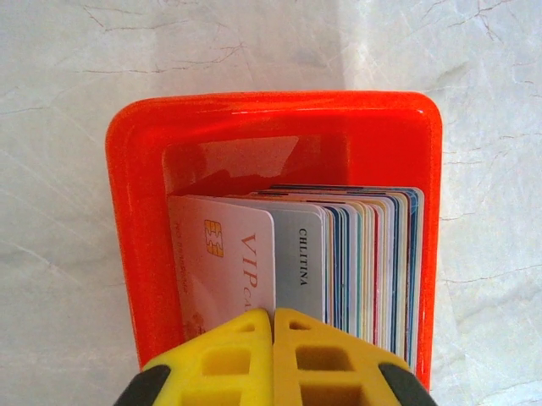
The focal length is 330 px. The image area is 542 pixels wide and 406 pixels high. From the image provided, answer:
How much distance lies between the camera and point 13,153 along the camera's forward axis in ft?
0.349

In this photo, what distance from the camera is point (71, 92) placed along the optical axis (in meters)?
0.107

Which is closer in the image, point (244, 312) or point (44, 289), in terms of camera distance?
point (244, 312)

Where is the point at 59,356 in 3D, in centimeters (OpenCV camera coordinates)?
(-7.7, 5.7, 12.3)

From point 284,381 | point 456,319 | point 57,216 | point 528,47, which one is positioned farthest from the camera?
point 456,319

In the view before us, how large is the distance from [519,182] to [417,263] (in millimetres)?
113

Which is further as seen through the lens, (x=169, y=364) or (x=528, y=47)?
(x=528, y=47)

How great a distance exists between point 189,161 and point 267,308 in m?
0.061

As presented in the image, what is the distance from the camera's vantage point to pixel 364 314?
0.094 m

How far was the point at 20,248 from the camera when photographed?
0.112 metres

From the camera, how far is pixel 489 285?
17.7 cm

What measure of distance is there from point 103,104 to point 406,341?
0.124 meters

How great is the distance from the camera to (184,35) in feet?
0.371

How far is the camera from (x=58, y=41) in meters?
0.104

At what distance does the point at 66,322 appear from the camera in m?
0.121

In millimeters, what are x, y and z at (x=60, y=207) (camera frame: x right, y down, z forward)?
(-71, 1, 113)

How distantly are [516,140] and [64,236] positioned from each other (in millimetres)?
204
